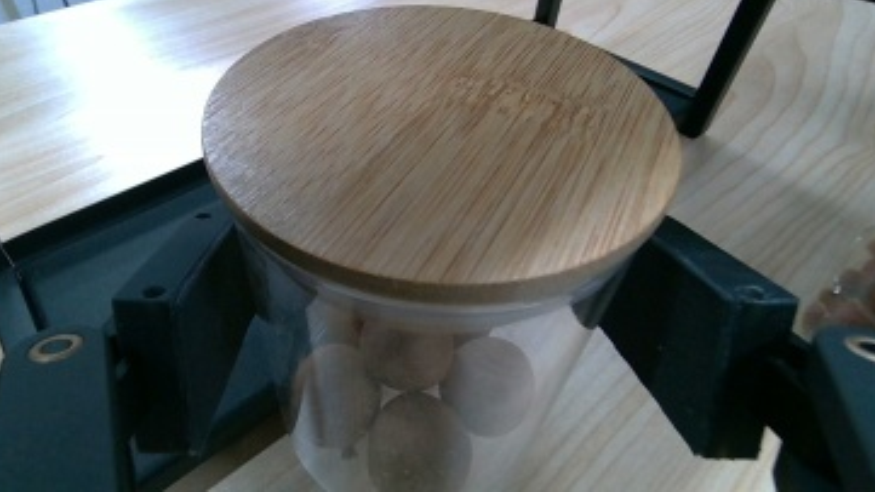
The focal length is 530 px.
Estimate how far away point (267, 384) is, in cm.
14.8
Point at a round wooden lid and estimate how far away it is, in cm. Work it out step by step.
Position in the image: (442, 149)
Edges: (204, 156), (679, 156)
Span in pixels = 679 - 204 = 475 px
True span ≈ 5.9 cm
Depth = focal length * true span / span in pixels = 530 * 5.9 / 475 = 6.6 cm
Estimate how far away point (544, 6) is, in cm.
29.2
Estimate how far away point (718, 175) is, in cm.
23.8
